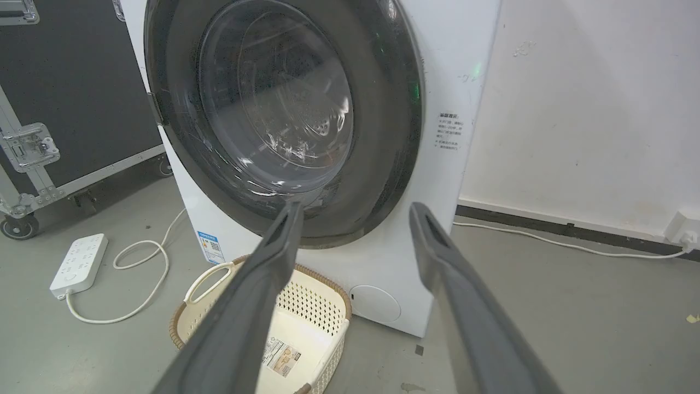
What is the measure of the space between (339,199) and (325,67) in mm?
192

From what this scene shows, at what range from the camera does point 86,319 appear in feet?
2.053

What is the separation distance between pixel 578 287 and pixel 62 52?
1663 mm

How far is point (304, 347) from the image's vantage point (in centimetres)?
56.9

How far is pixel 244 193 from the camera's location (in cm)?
50.6

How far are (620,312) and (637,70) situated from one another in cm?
58.7

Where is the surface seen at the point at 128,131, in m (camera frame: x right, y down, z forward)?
(-0.871, -0.252, 1.034)

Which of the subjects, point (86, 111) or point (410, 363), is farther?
point (86, 111)

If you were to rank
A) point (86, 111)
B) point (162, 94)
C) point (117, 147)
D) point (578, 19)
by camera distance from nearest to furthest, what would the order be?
point (162, 94) → point (578, 19) → point (86, 111) → point (117, 147)

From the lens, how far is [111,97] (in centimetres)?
94.9

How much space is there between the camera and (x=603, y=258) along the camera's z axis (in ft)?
2.524

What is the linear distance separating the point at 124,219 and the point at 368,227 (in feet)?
3.457

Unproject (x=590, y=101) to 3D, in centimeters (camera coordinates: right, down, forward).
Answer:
(62.4, -24.2, 66.5)

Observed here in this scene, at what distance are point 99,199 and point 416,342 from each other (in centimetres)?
137.3

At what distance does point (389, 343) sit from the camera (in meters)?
0.583

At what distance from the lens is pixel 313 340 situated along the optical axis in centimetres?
58.3

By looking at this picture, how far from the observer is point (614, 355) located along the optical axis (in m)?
0.532

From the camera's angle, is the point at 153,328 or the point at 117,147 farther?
the point at 117,147

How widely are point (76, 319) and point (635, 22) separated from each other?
1501 mm

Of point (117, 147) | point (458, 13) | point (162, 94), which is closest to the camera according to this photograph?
point (458, 13)

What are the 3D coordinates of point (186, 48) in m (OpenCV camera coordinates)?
(-0.264, -0.238, 0.427)

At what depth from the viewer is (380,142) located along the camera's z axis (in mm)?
342

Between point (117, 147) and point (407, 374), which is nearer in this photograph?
point (407, 374)
